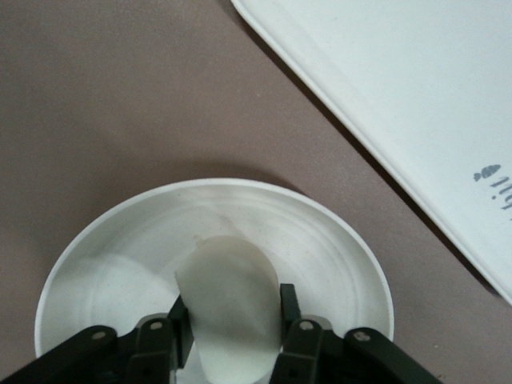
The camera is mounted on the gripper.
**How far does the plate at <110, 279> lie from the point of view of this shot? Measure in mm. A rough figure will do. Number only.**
174

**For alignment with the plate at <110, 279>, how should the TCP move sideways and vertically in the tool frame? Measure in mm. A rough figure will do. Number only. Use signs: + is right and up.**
[-73, 14]

